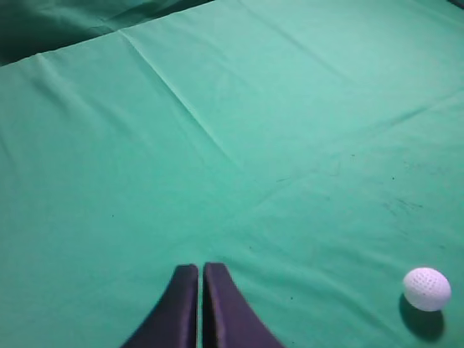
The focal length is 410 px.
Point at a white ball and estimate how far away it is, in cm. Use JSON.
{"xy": [427, 289], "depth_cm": 37.7}
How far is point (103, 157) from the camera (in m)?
0.491
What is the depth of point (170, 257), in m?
0.419
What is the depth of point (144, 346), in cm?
7.6
